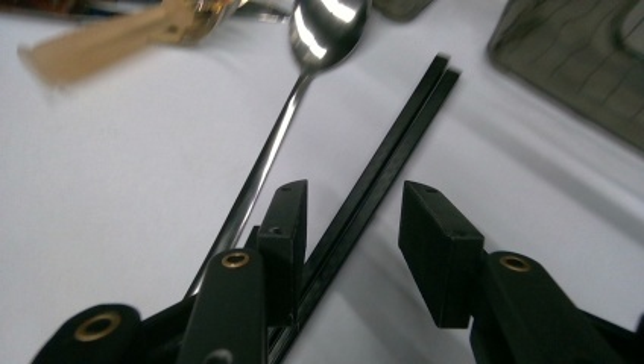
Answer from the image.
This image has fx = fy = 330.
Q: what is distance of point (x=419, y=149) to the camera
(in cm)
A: 13.1 cm
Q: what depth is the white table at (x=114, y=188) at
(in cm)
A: 13.9 cm
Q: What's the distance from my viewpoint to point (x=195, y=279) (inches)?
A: 4.7 in
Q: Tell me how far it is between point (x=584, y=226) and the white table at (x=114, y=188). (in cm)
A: 18.1 cm
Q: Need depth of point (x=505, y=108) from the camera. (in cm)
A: 13.5 cm
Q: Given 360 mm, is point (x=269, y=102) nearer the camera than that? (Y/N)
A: Y
